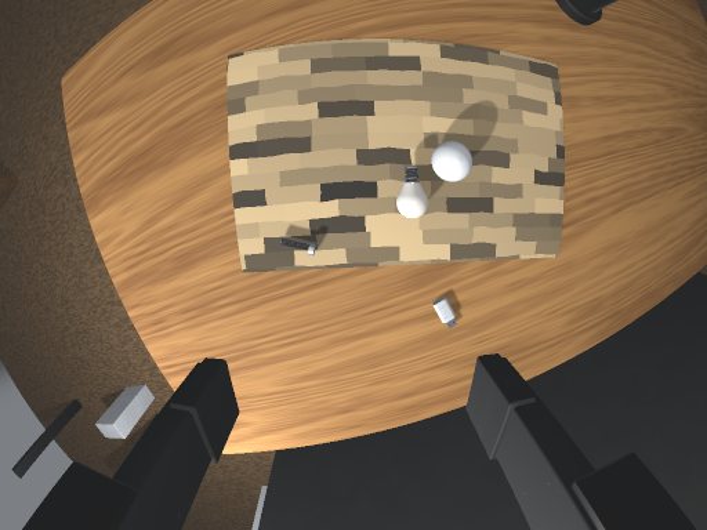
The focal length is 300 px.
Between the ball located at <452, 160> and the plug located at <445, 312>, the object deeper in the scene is the plug.
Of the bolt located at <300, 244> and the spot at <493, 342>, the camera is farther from the spot at <493, 342>.
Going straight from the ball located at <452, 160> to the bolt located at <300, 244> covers 7.1 inches.
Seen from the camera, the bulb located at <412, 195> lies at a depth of 11.2 inches.
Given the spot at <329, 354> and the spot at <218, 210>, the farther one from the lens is the spot at <329, 354>.
